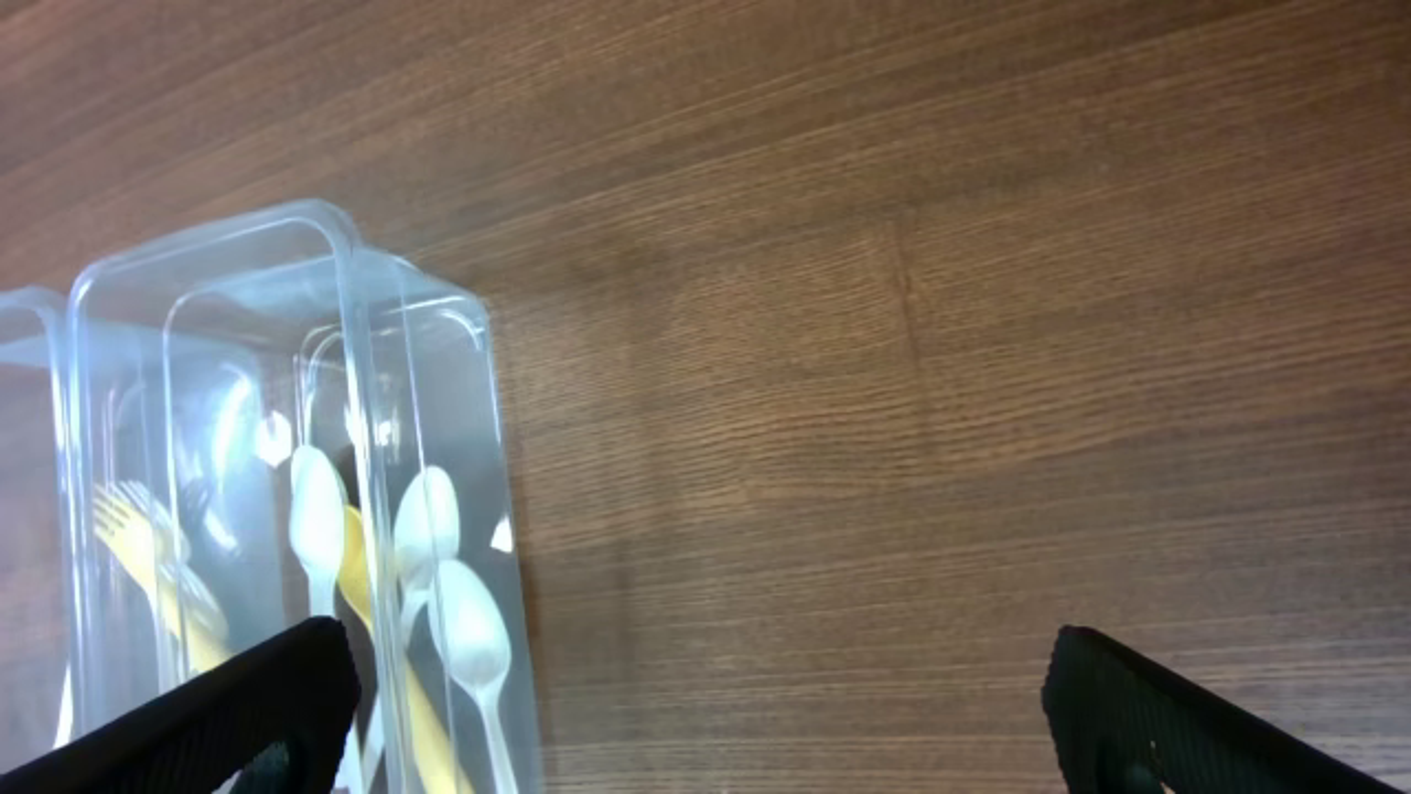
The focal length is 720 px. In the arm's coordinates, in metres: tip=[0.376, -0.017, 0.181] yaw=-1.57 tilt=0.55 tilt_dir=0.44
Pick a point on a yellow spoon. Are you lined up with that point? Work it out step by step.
Yellow spoon: pixel (433, 750)
Where the gripper would land: (823, 514)
Error right in the picture ≈ -0.169 m
Error up in the picture ≈ -0.109 m
Picture right, in the arm's axes = (cos(yaw), sin(yaw)) = (cos(-1.57), sin(-1.57)) = (0.001, -1.000)
Picture up, in the arm's axes = (-sin(yaw), cos(yaw)) = (1.000, 0.001)
Move = error right × picture right + error up × picture up = -0.169 × (0.001, -1.000) + (-0.109) × (1.000, 0.001) = (-0.109, 0.169) m
Goal = tip + move = (0.376, -0.017) + (-0.109, 0.169) = (0.267, 0.152) m
Length of the move = √((-0.109)² + 0.169²) = 0.201 m
Lined up (within 0.02 m)? 0.201 ≥ 0.02, so no
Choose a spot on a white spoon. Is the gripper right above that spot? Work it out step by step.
White spoon: pixel (468, 620)
Where the gripper would land: (823, 514)
Error right in the picture ≈ -0.149 m
Error up in the picture ≈ -0.050 m
Picture right, in the arm's axes = (cos(yaw), sin(yaw)) = (cos(-1.57), sin(-1.57)) = (0.001, -1.000)
Picture up, in the arm's axes = (-sin(yaw), cos(yaw)) = (1.000, 0.001)
Move = error right × picture right + error up × picture up = -0.149 × (0.001, -1.000) + (-0.050) × (1.000, 0.001) = (-0.050, 0.149) m
Goal = tip + move = (0.376, -0.017) + (-0.050, 0.149) = (0.326, 0.132) m
Length of the move = √((-0.050)² + 0.149²) = 0.157 m
Lined up (within 0.02 m)? 0.157 ≥ 0.02, so no
